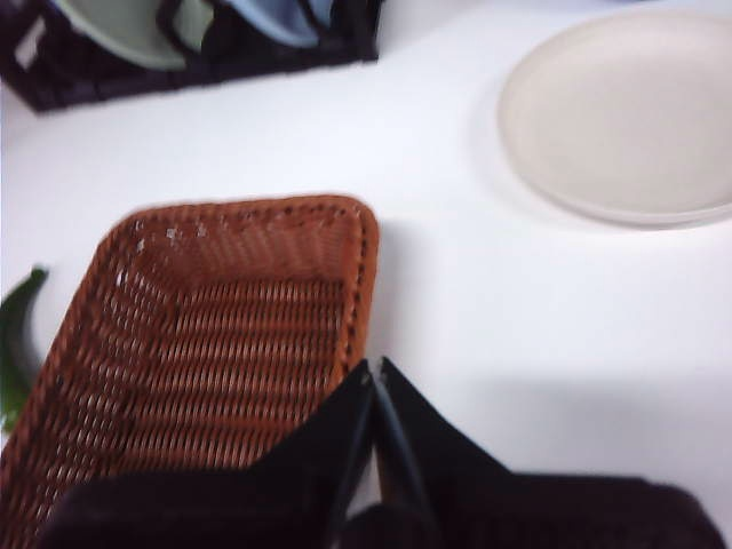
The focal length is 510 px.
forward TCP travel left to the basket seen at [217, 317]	21.6 centimeters
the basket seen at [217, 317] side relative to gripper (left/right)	left
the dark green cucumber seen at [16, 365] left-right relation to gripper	left
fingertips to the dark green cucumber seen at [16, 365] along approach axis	21.8 centimeters
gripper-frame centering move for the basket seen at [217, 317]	left 11.1 centimeters, down 9.0 centimeters
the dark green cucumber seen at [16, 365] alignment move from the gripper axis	left 26.5 centimeters, down 13.0 centimeters
